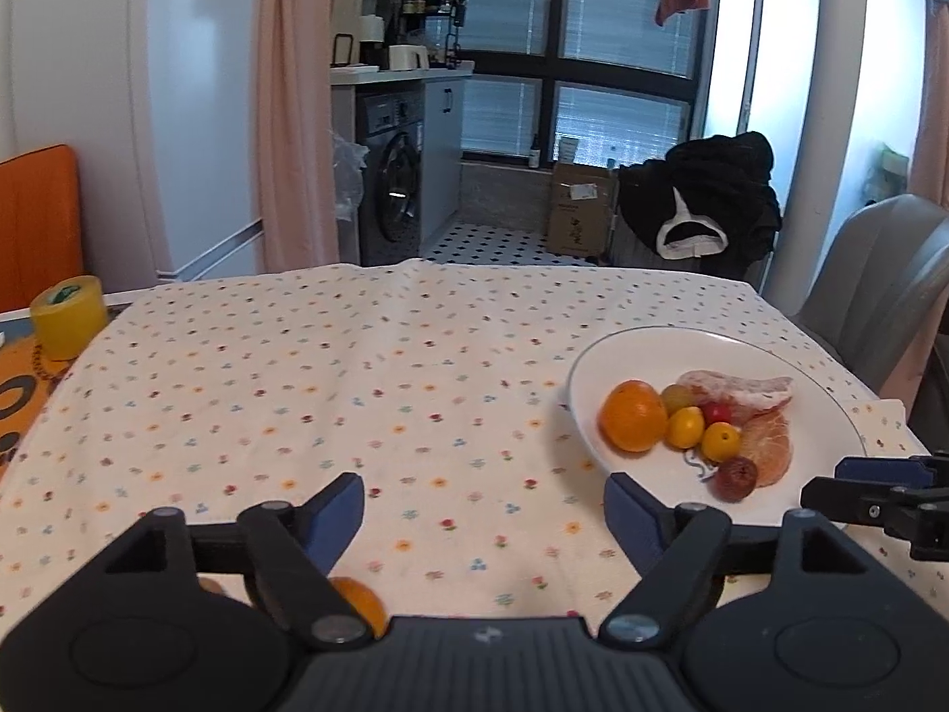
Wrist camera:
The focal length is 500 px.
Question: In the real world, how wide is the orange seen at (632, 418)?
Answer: 41 millimeters

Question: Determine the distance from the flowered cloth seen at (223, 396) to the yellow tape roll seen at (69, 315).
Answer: 197 millimeters

